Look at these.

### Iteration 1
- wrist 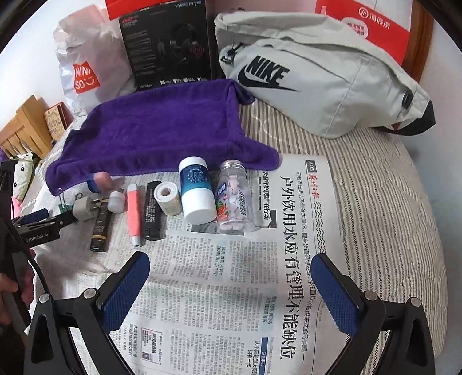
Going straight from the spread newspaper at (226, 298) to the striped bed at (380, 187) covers 27 cm.
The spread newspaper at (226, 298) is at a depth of 15 cm.
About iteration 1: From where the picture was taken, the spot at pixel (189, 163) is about 22 cm away.
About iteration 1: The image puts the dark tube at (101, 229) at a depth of 20 cm.

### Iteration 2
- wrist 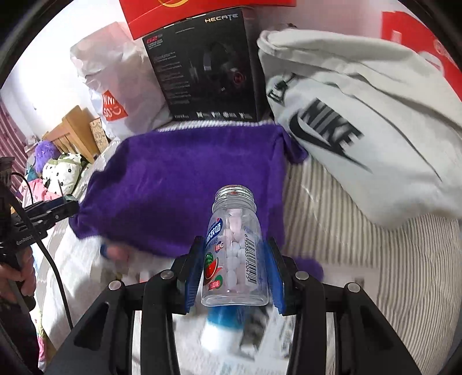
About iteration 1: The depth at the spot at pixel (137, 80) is 40 cm.
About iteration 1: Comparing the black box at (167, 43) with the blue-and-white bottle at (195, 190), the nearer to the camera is the blue-and-white bottle.
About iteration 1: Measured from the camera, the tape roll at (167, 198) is 20 cm away.
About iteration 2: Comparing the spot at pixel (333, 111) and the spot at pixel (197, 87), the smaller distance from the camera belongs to the spot at pixel (333, 111).
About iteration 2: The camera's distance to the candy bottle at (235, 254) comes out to 9 cm.
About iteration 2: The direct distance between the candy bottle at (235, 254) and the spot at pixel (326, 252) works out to 13 cm.
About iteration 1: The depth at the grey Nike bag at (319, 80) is 22 cm.
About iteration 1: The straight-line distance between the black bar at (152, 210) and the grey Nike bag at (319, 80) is 29 cm.
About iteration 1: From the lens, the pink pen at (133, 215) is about 21 cm away.
